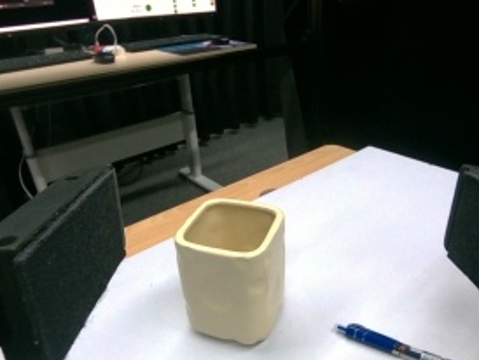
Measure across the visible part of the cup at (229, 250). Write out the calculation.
Actual size ≈ 12.7 cm
Edge pixels: (229, 200), (229, 339)
Size in the image = 339 - 200 = 139 px
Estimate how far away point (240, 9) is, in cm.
255.9
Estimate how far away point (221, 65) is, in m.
1.36
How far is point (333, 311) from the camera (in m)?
0.38
